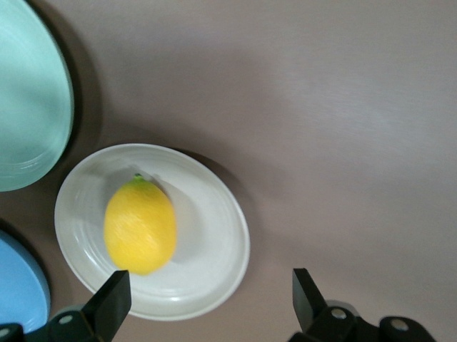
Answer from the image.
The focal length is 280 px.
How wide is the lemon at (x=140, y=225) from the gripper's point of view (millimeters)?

74 mm.

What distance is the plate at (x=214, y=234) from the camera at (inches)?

10.6 in.

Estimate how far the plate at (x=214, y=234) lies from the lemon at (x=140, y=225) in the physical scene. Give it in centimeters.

7.5 cm.

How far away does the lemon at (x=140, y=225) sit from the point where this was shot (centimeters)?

22.5 cm.

